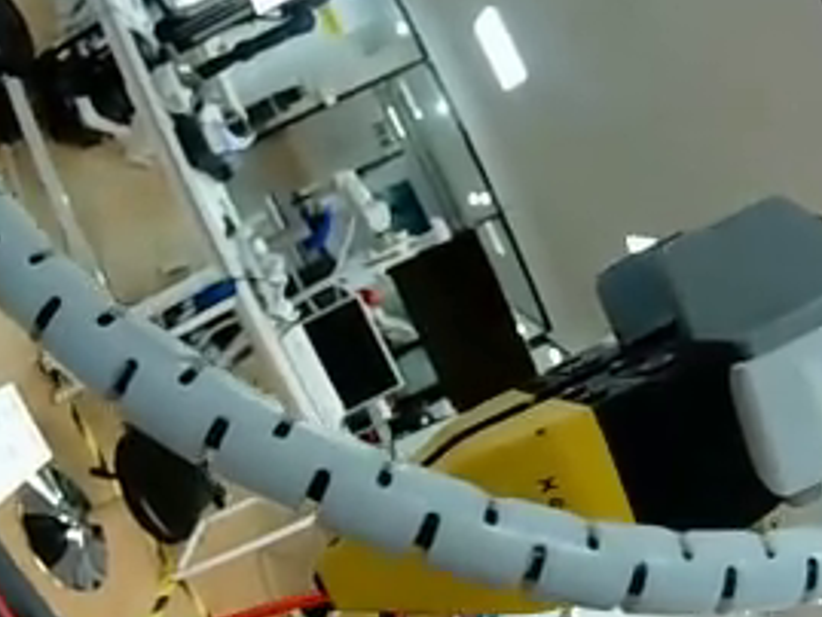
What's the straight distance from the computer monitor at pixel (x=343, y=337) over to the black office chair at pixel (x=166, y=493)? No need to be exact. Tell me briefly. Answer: Close to 85 cm.
